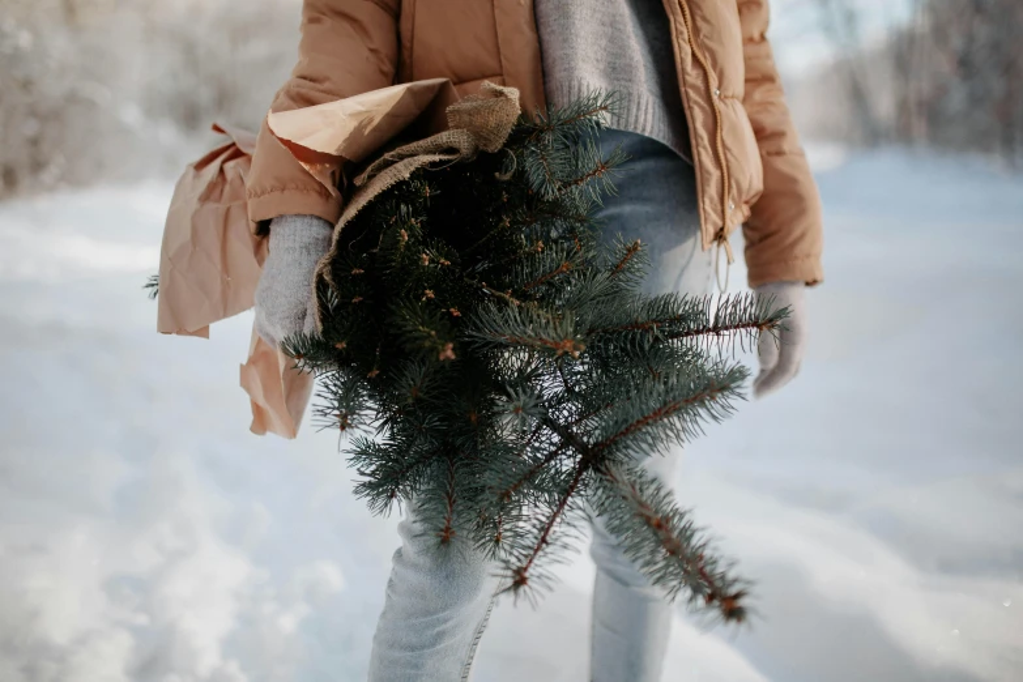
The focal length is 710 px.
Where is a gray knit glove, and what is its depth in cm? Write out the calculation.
Position in the image: (290, 277)
Edge pixels: (275, 346), (305, 216)
Span in pixels = √((305 - 275)² + (346 - 216)²) = 133 px
True span ≈ 17.1 cm
Depth = focal length × true span / span in pixels = 710 × 17.1 / 133 = 91.3 cm
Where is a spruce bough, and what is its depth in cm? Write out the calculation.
Position in the image: (524, 365)
Edge pixels: (399, 184), (728, 619)
Span in pixels = √((728 - 399)² + (619 - 184)²) = 545 px
True span ≈ 64.0 cm
Depth = focal length × true span / span in pixels = 710 × 64.0 / 545 = 83.4 cm
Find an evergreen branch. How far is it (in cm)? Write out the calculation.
Position in the image: (665, 541)
Edge pixels: (597, 468), (741, 621)
Span in pixels = √((741 - 597)² + (621 - 468)²) = 210 px
True span ≈ 19.6 cm
Depth = focal length × true span / span in pixels = 710 × 19.6 / 210 = 66.3 cm
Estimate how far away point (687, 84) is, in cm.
109.6
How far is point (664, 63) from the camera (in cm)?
114.3
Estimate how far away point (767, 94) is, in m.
1.295
